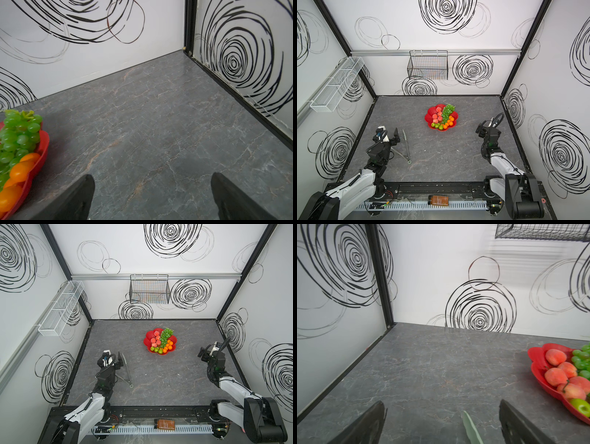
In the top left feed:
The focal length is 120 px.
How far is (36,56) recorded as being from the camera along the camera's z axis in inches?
16.26

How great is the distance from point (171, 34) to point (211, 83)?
25.1 cm

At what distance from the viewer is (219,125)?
0.24m

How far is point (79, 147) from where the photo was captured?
0.28 metres

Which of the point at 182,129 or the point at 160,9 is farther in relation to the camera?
the point at 160,9

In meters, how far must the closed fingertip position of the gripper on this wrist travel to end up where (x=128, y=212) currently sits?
0.14

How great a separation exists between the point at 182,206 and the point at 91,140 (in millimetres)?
220

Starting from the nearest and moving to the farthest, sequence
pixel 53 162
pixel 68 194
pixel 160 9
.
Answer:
pixel 68 194 → pixel 53 162 → pixel 160 9

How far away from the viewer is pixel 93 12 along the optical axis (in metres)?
0.37

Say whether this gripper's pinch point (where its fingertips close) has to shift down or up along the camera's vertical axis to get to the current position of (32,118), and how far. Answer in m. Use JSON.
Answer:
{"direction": "up", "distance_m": 0.034}

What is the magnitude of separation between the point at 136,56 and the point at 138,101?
0.717 ft

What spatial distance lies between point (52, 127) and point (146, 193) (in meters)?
0.30

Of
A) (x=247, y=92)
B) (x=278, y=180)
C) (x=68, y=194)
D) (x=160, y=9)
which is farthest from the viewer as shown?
(x=160, y=9)

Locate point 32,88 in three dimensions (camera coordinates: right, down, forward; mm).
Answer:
(-413, -72, 470)

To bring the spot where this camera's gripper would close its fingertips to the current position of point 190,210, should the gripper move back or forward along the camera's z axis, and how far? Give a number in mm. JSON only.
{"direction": "forward", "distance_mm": 78}

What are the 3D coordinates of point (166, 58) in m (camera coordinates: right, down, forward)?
(0.075, -0.173, 0.442)

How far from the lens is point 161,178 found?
20.7 cm

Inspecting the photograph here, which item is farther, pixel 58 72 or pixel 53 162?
pixel 58 72

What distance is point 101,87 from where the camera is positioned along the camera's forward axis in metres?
0.42

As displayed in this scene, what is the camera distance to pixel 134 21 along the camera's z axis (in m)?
0.40

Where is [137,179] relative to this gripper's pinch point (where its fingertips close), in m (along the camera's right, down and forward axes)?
(-0.021, 0.062, 0.120)

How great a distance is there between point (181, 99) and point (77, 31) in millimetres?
374

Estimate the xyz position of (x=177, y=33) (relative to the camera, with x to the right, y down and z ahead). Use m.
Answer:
(0.116, -0.265, 0.453)

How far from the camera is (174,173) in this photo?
0.681ft

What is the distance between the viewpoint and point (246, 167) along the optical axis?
188 mm

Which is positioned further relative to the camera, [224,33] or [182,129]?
[224,33]

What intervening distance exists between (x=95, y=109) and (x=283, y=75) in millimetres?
427
